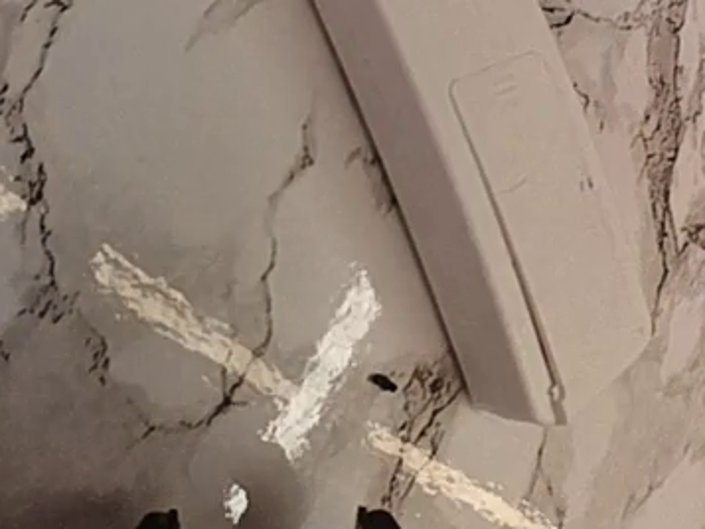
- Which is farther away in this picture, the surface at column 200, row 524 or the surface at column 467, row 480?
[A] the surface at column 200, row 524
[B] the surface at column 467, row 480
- [B] the surface at column 467, row 480
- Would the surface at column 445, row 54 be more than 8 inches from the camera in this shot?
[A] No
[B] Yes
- [A] No
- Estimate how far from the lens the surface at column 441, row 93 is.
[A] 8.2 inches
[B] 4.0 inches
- [B] 4.0 inches
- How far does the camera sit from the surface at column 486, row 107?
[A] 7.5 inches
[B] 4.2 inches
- [B] 4.2 inches
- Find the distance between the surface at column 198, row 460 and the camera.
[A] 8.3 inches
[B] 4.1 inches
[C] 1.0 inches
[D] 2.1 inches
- [B] 4.1 inches
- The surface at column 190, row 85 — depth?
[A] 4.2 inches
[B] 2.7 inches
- [A] 4.2 inches
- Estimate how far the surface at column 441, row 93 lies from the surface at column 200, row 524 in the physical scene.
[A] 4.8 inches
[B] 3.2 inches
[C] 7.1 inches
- [B] 3.2 inches
